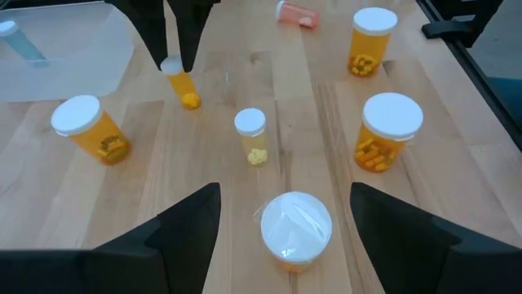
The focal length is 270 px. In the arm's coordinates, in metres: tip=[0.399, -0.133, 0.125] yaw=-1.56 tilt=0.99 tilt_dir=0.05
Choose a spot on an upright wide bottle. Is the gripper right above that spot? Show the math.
Upright wide bottle: pixel (295, 229)
Where the gripper would land: (286, 243)
Gap right in the picture ≈ 0.005 m
Gap up in the picture ≈ 0.008 m
Picture right, in the arm's axes = (cos(yaw), sin(yaw)) = (cos(-1.56), sin(-1.56)) = (0.011, -1.000)
Picture up, in the arm's axes = (-sin(yaw), cos(yaw)) = (1.000, 0.011)
Move = gap right · picture right + gap up · picture up = 0.005 · (0.011, -1.000) + 0.008 · (1.000, 0.011) = (0.008, -0.005) m
Goal = tip + move = (0.399, -0.133) + (0.008, -0.005) = (0.407, -0.138) m
Distance to move = √(0.008² + (-0.005)²) = 0.009 m
Lined up (within 0.02 m)? 0.009 < 0.02, so yes
